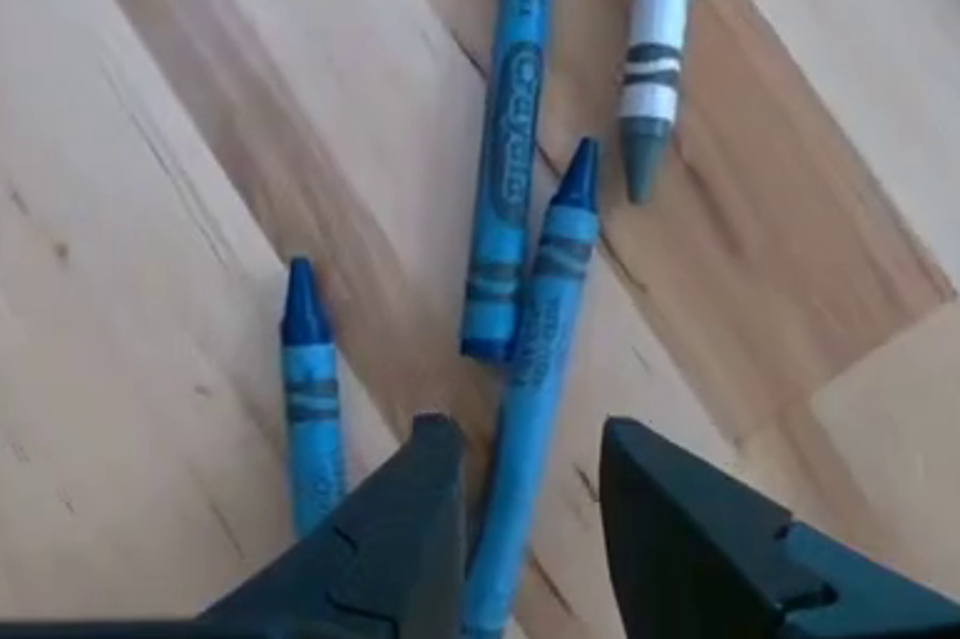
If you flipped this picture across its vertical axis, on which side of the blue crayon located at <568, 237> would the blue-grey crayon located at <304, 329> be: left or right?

Right

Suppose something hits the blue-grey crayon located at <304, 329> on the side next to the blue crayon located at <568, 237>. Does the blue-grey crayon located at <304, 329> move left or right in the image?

Left

